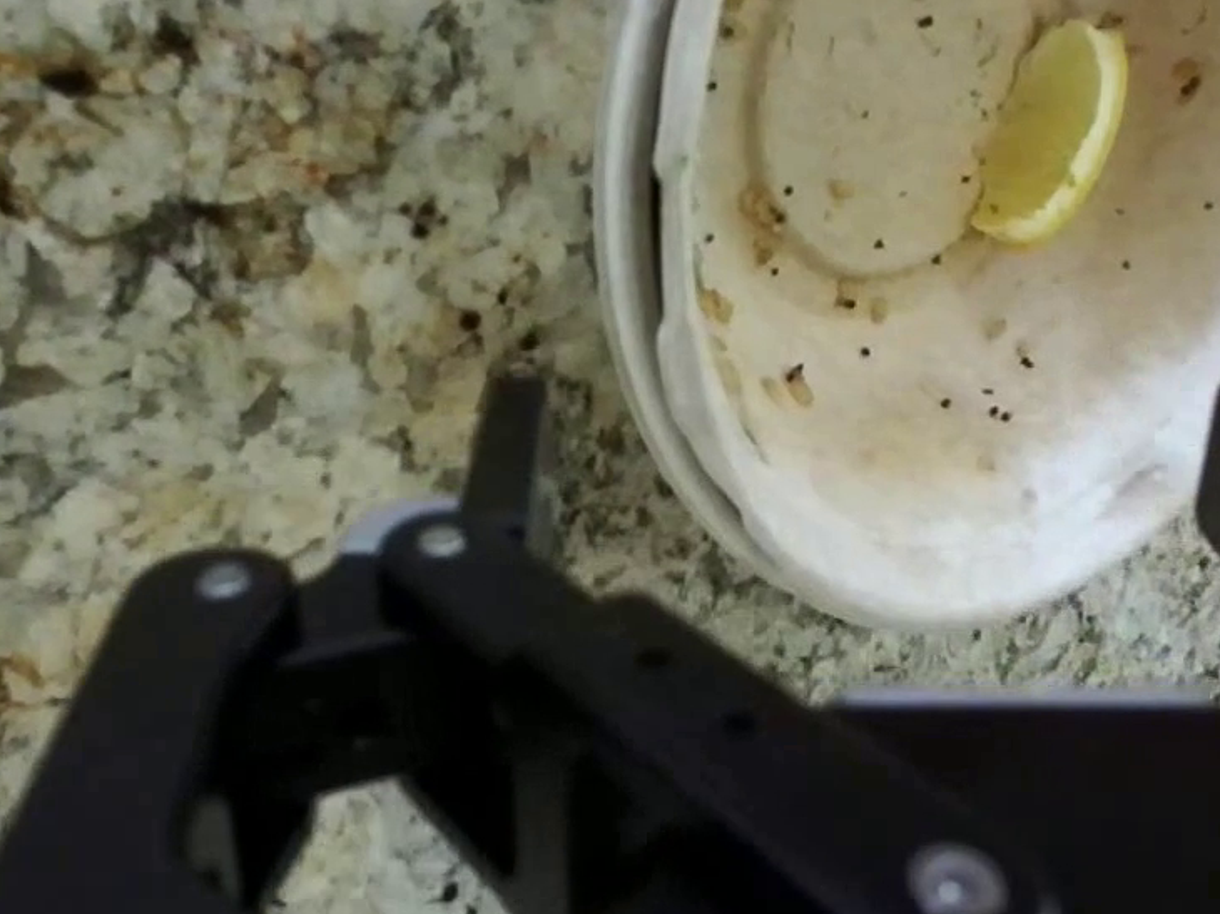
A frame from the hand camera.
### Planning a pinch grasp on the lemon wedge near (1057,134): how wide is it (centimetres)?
I'd say 2.7 centimetres.

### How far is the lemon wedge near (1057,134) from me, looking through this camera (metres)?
Around 0.296 metres.

